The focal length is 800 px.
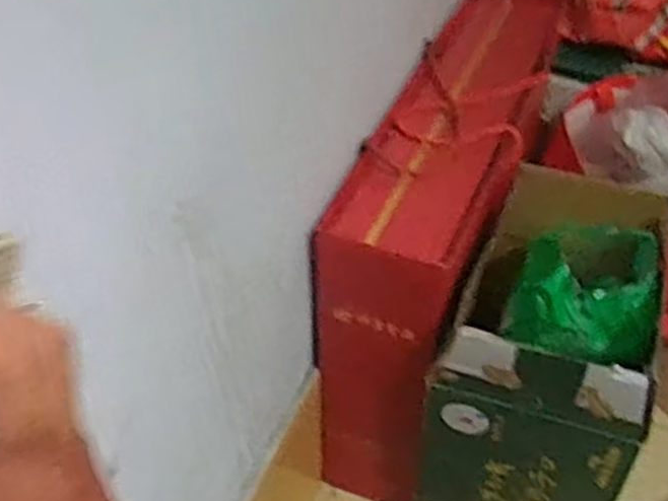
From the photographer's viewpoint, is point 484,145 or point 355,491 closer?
point 484,145

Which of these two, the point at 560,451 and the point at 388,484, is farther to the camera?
the point at 388,484

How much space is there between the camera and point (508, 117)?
29.64 inches

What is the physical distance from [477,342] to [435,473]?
20.1 centimetres

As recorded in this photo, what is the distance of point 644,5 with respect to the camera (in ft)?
3.27

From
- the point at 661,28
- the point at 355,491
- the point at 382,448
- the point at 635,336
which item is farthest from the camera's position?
the point at 661,28

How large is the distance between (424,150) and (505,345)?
211 mm

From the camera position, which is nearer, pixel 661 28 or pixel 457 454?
pixel 457 454

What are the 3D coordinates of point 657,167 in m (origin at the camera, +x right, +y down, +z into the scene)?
(0.356, -0.091, 0.862)

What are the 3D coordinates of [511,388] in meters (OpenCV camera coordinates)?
(0.139, 0.108, 0.623)

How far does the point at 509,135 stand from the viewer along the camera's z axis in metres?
0.72

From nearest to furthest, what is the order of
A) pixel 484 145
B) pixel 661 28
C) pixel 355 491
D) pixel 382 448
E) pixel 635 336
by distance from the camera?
pixel 635 336
pixel 484 145
pixel 382 448
pixel 355 491
pixel 661 28

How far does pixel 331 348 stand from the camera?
722 millimetres

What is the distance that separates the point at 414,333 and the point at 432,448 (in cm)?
13.0

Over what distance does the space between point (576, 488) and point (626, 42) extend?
0.63m

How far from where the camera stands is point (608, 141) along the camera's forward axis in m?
0.85

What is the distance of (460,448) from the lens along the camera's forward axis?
0.71 metres

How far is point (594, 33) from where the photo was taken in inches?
42.36

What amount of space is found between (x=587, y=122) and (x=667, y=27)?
23.8 centimetres

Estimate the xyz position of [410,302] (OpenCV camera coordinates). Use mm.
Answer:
(62, 42, 638)

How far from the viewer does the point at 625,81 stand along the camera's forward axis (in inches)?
37.93

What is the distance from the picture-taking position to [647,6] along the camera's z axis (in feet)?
3.26

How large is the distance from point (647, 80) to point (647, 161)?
12.9 centimetres
